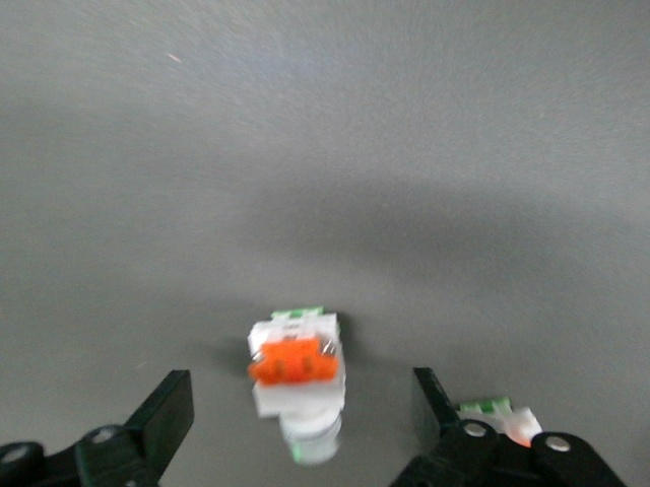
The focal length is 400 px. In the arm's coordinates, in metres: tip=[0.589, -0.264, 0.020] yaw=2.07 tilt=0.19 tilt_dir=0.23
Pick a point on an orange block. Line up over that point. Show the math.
Orange block: at (296, 373)
Where the gripper would land: (303, 396)
Error right in the image ≈ -0.002 m
Error up in the image ≈ 0.013 m
Image right, in the arm's axes = (cos(yaw), sin(yaw)) = (cos(2.07), sin(2.07)) = (-0.479, 0.878)
Image up, in the arm's axes = (-sin(yaw), cos(yaw)) = (-0.878, -0.479)
Move = error right * image right + error up * image up = -0.002 * (-0.479, 0.878) + 0.013 * (-0.878, -0.479) = (-0.010, -0.008) m
New position = tip + move = (0.589, -0.264) + (-0.010, -0.008) = (0.579, -0.272) m
Length of the move = sqrt((-0.010)^2 + (-0.008)^2) = 0.013 m
Lined up before moving (within 0.02 m)? 0.013 < 0.02, so yes
